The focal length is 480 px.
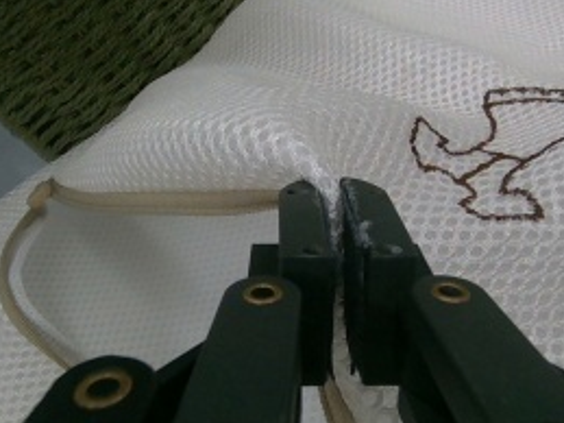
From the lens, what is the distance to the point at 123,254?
0.202m

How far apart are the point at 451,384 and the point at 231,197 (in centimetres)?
8.8

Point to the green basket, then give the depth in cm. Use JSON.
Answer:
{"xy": [92, 31], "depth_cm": 24.7}

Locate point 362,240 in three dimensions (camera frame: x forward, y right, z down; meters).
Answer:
(0.082, 0.014, 0.005)

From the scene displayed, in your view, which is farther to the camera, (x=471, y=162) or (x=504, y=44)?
(x=504, y=44)

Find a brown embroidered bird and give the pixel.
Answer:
(523, 149)

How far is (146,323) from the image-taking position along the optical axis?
19.6 cm

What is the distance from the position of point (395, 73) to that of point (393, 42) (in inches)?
0.63

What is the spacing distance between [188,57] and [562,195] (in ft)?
0.748

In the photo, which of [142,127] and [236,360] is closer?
[236,360]

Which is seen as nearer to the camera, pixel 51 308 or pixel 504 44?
pixel 51 308

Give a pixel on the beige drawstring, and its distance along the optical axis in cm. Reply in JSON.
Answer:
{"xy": [157, 201], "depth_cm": 15.2}

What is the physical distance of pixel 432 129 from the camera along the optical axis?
0.172 metres

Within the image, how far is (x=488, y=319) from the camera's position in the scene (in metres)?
0.066

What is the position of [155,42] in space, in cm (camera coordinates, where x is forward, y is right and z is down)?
(27.4, -7.2, -9.7)

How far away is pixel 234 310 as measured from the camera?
70 mm

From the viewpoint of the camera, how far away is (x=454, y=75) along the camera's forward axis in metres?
0.195

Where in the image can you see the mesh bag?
[547,238]

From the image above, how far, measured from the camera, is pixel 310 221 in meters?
0.091

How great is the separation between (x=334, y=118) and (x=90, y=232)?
114 mm

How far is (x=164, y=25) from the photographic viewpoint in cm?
27.2
